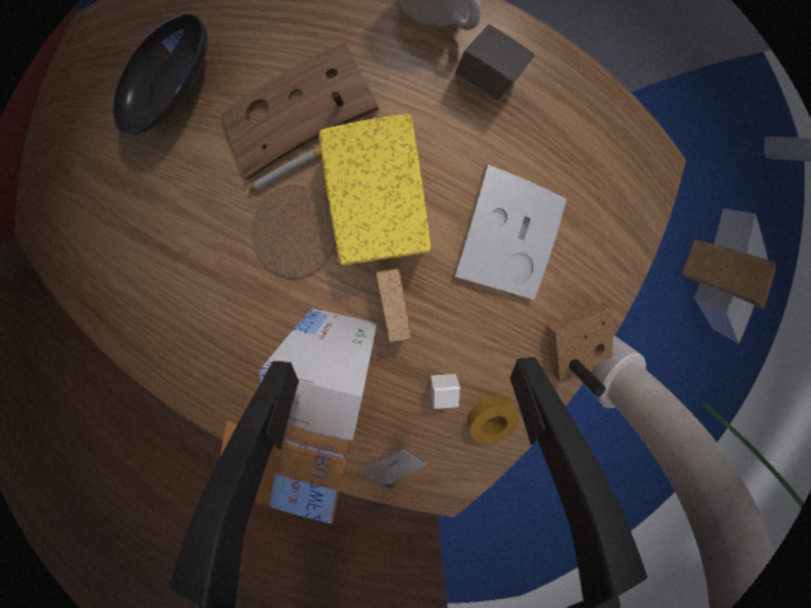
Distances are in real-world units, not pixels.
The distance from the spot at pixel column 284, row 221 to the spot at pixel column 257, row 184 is 4.6 centimetres.
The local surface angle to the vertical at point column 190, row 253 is 90°.
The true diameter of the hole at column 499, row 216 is 1.7 centimetres.
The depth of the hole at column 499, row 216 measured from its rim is 0.5 centimetres.
